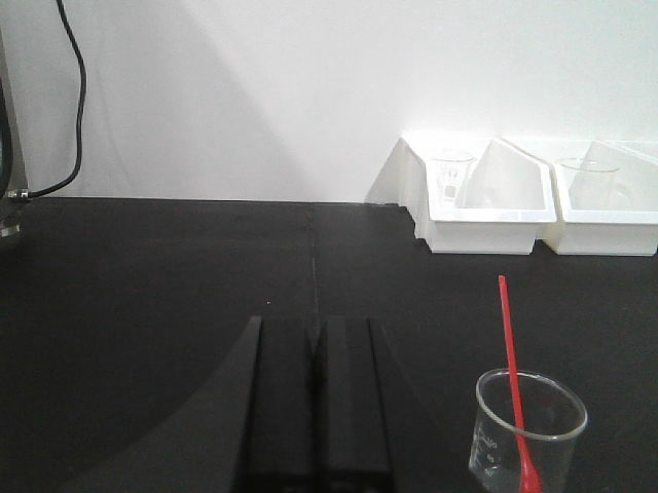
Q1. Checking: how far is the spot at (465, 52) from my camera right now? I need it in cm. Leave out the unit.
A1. 76.6

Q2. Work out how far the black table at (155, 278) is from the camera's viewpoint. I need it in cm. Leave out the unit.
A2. 55.9

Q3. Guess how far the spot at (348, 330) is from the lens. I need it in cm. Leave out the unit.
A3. 10.3

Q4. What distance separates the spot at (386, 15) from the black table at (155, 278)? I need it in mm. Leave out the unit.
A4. 495

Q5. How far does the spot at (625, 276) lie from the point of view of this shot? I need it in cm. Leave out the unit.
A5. 60.1

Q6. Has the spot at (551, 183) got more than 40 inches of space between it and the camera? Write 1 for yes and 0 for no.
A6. 0

